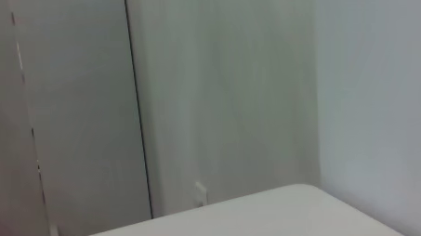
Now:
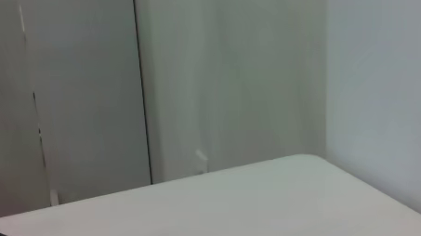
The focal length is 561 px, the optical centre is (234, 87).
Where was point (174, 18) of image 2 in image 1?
[168, 51]
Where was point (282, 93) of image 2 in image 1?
[276, 123]
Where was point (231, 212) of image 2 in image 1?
out of view
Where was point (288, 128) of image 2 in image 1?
[283, 158]
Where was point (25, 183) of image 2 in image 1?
[25, 220]
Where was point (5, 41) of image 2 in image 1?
[3, 79]
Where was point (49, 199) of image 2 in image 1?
[49, 234]
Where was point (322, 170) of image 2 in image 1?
[316, 200]
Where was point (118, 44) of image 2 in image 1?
[115, 78]
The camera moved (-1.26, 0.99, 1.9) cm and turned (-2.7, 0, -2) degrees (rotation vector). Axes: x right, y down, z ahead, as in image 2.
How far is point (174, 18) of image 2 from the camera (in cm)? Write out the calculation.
Same point in image 1: (168, 51)
Lens distortion: small
Corrected for the turn = (168, 51) rotated by (2.7, 0, 2) degrees = (169, 22)
Parallax in x = 169 - 174 = -5 px, too small to triangulate
Depth: about 138.4 cm
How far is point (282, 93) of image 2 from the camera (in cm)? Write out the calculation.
Same point in image 1: (276, 123)
Lens distortion: small
Corrected for the turn = (276, 123) rotated by (2.7, 0, 2) degrees = (275, 98)
Parallax in x = 275 - 282 = -7 px, too small to triangulate
Depth: about 99.3 cm
